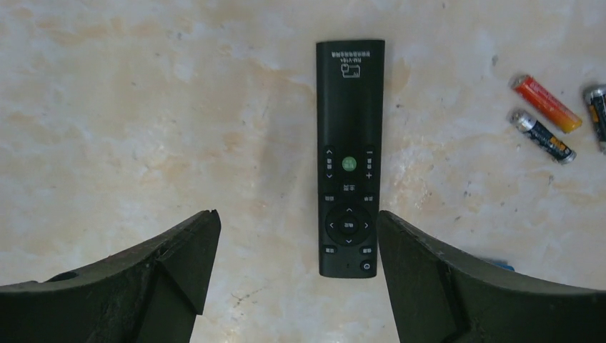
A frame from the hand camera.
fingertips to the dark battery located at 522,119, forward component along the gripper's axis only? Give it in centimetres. about 5.9 cm
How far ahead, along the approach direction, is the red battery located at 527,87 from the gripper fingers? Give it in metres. about 0.070 m
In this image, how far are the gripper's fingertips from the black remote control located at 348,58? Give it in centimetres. about 9.4 cm
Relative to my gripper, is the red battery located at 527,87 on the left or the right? right
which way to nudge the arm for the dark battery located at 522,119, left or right right
